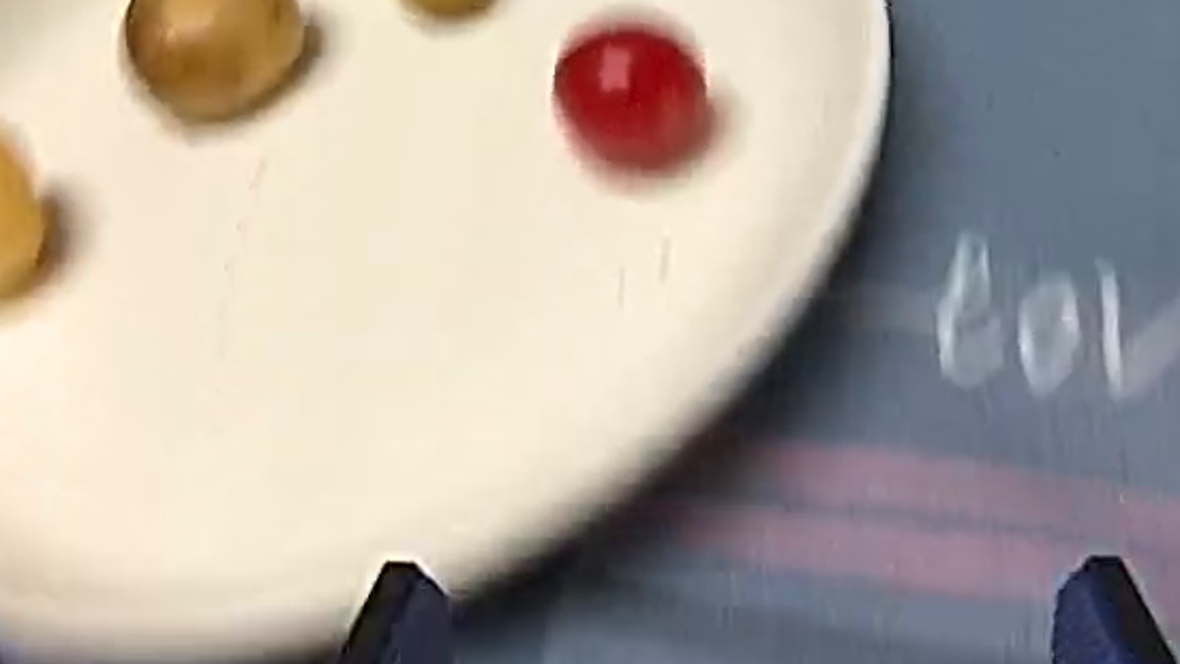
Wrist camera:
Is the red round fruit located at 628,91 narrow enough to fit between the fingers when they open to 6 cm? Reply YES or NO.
YES.
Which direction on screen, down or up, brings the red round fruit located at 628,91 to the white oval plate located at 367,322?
Down.
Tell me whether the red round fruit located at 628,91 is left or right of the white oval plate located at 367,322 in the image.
Right.
